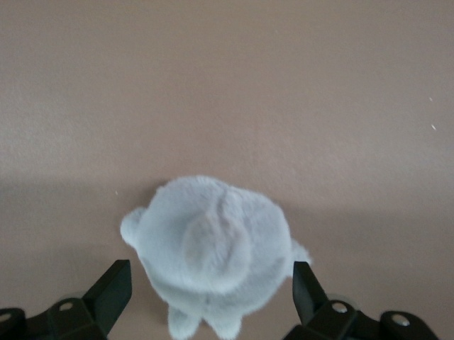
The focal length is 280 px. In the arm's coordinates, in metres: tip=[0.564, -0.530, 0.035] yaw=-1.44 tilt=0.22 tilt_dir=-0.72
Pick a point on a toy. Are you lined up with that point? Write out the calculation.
Toy: pixel (212, 248)
Where the gripper would land: (210, 273)
Offset right in the image ≈ 0.002 m
Offset up in the image ≈ 0.016 m
Image right, in the arm's axes = (cos(yaw), sin(yaw)) = (cos(-1.44), sin(-1.44)) = (0.130, -0.991)
Image up, in the arm's axes = (-sin(yaw), cos(yaw)) = (0.991, 0.130)
Move = offset right × image right + offset up × image up = 0.002 × (0.130, -0.991) + 0.016 × (0.991, 0.130) = (0.016, 0.000) m
Goal = tip + move = (0.564, -0.530) + (0.016, 0.000) = (0.580, -0.530) m
Distance to move = √(0.016² + 0.000²) = 0.016 m
Lined up (within 0.02 m)? 0.016 < 0.02, so yes
